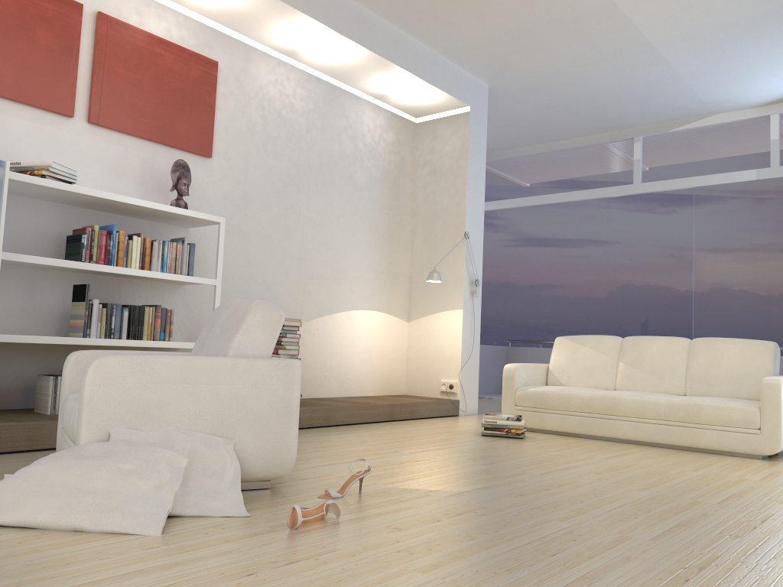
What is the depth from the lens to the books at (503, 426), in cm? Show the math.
Edges: (481, 424), (525, 426)
Real size across the view ≈ 35.0 cm
Apparent size = √((525 − 481)² + (426 − 424)²) = 44 px
Focal length ≈ 680 px
Depth = focal length × real size / apparent size = 680 × 35.0 / 44 = 540.9 cm
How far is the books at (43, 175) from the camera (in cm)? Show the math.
Edges: (15, 170), (75, 183)
Real size across the view ≈ 38.0 cm
Apparent size = √((75 − 15)² + (183 − 170)²) = 61 px
Depth = focal length × real size / apparent size = 680 × 38.0 / 61 = 423.6 cm
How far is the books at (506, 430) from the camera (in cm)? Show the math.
Edges: (482, 431), (525, 431)
Real size across the view ≈ 34.5 cm
Apparent size = 525 − 482 = 43 px
Depth = focal length × real size / apparent size = 680 × 34.5 / 43 = 545.6 cm
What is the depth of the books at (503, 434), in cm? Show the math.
Edges: (481, 433), (525, 435)
Real size across the view ≈ 34.7 cm
Apparent size = √((525 − 481)² + (435 − 433)²) = 44 px
Depth = focal length × real size / apparent size = 680 × 34.7 / 44 = 536.3 cm
